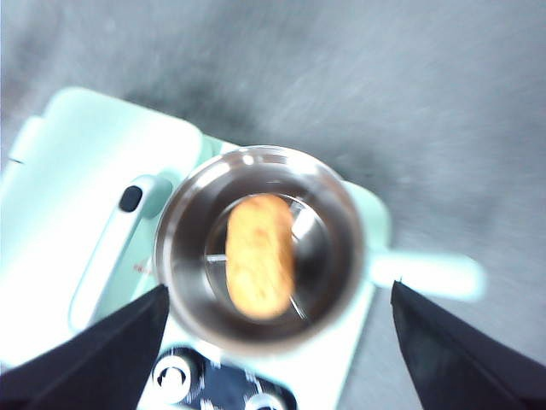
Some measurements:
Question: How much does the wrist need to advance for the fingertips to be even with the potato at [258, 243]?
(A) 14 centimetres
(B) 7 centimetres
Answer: A

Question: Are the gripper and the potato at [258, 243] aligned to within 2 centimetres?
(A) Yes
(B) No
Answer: B

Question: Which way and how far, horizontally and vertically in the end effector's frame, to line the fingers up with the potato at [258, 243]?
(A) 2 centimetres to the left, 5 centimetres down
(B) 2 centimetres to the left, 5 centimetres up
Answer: A

